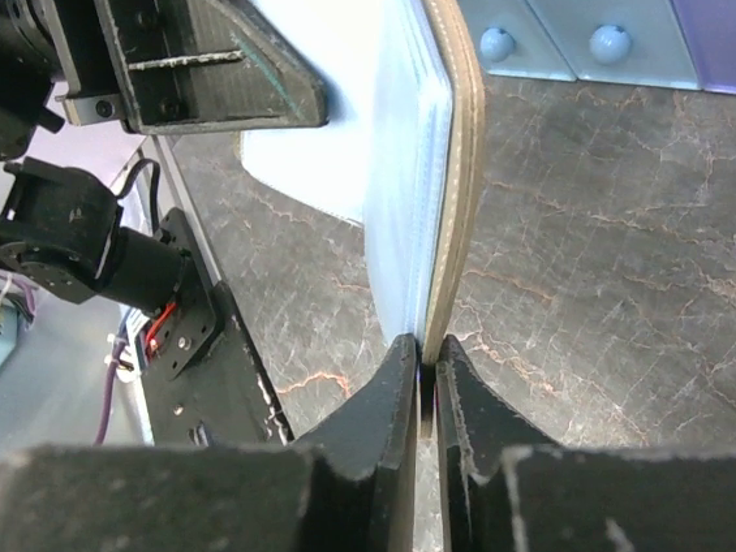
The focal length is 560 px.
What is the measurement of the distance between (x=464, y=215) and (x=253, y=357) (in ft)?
1.117

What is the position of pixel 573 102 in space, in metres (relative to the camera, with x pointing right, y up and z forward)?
(0.118, 0.099, 0.311)

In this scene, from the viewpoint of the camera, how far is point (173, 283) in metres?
0.511

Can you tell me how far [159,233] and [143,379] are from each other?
14.5 centimetres

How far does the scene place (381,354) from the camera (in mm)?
338

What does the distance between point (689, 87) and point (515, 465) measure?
29.0 cm

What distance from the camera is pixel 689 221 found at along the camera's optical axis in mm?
240

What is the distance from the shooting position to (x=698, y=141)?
9.86 inches

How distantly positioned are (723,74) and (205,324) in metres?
0.392

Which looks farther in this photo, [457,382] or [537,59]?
[537,59]

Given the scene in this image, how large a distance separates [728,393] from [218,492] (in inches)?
9.01

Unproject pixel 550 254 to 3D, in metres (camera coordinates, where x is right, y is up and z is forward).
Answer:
(0.095, 0.011, 0.283)

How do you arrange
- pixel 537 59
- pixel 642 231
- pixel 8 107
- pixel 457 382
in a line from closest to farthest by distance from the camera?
pixel 457 382, pixel 642 231, pixel 8 107, pixel 537 59

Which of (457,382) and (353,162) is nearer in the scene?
(457,382)

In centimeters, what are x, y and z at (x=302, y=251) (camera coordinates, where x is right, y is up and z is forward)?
(-4.7, 1.8, 43.2)

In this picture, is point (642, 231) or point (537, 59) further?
point (537, 59)

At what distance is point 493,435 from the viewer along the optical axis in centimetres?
8.0

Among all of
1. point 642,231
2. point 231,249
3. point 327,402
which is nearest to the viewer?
point 642,231

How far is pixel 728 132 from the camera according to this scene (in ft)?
0.793

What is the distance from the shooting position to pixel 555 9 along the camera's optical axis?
26.5cm

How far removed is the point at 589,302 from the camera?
0.847 feet

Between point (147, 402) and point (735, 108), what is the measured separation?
0.468m

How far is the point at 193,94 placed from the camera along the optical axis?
0.212 metres
